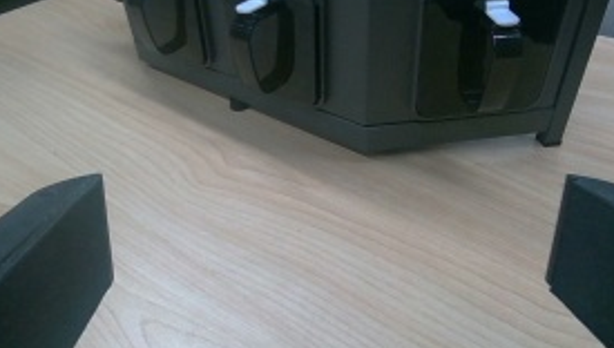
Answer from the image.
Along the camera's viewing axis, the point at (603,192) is 8.6 cm out.
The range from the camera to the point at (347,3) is 27.5 cm.
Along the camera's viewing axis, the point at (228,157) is 35.2 cm out.
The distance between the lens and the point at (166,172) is 34.1 cm.
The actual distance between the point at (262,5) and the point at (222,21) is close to 6.8 cm.
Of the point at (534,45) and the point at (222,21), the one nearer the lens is the point at (534,45).
